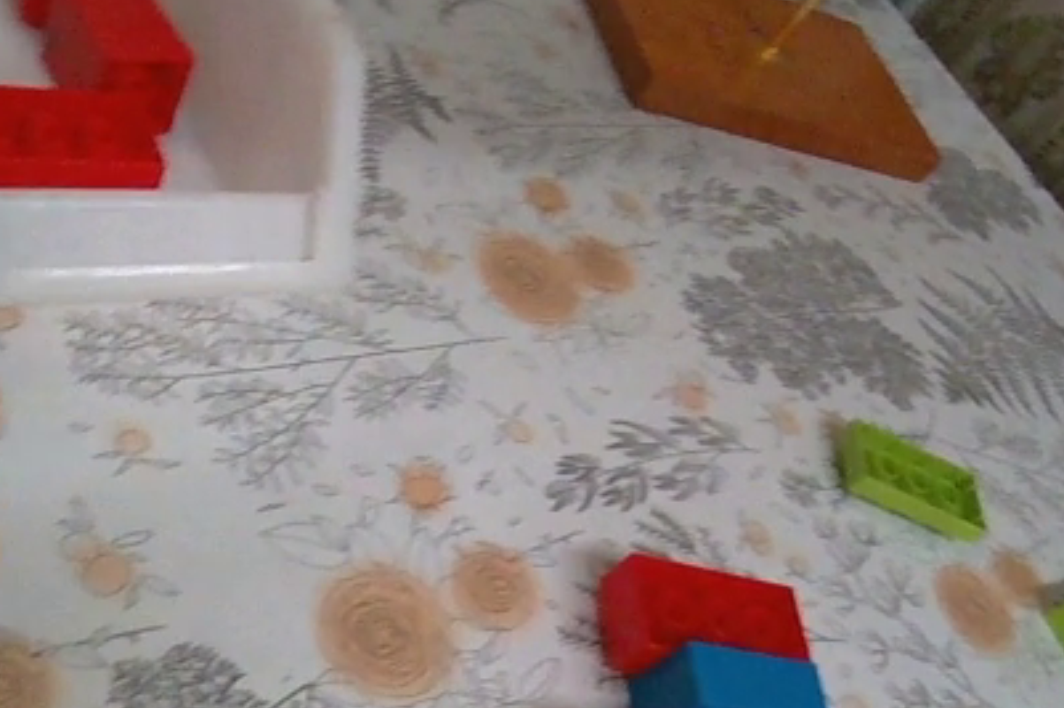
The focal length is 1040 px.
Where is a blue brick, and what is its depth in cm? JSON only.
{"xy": [712, 688], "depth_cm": 28.7}
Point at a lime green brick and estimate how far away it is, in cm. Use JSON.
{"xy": [890, 470], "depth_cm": 41.4}
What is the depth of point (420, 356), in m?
0.35
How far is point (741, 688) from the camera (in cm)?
29.2
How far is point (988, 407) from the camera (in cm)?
49.5
